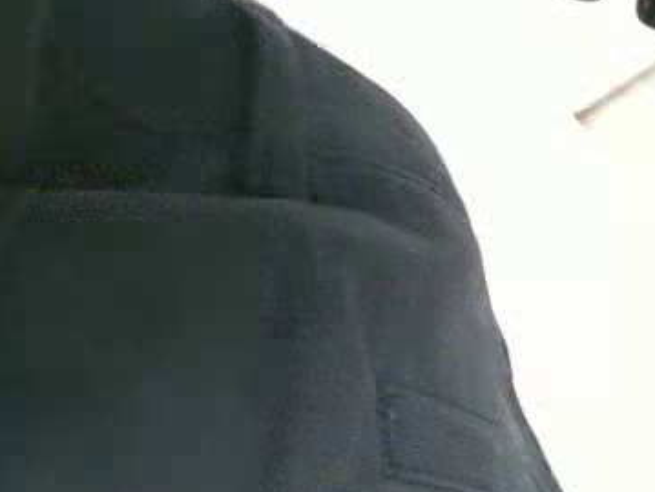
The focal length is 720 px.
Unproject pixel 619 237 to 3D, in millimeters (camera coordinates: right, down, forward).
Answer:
(296, -8, 713)

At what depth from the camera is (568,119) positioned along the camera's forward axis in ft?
2.687

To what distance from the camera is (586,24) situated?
2.482 ft

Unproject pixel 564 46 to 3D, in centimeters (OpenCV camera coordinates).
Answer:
(26.5, -22.3, 77.4)

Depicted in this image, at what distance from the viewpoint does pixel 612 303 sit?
58.5cm

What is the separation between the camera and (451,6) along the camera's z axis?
706mm

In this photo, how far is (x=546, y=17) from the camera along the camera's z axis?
0.743 metres

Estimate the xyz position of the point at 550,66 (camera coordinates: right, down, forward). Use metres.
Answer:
(0.254, -0.205, 0.794)

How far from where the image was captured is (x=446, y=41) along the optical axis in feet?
2.082

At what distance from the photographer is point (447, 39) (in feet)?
2.107

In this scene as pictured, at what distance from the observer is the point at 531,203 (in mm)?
573

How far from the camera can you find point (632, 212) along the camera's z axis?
73.6 centimetres
